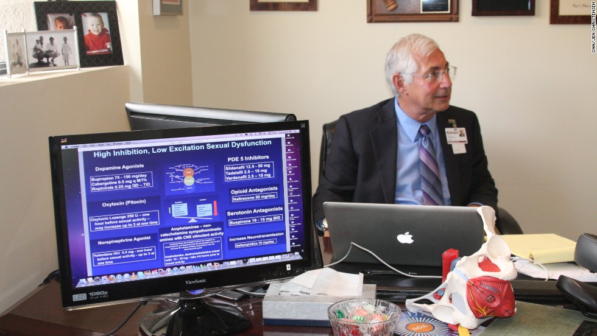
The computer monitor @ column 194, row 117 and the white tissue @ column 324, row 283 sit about 0.50 m from each other.
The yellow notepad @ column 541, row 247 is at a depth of 2.06 m.
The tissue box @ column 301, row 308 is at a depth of 1.80 m.
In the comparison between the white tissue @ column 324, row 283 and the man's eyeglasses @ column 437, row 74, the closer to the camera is the white tissue.
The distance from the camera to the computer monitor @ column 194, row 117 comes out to 2.08 m.
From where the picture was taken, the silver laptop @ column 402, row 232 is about 2.00 m away.
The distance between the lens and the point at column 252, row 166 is 1.83 m.
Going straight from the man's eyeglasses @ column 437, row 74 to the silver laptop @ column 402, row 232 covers 0.87 m.
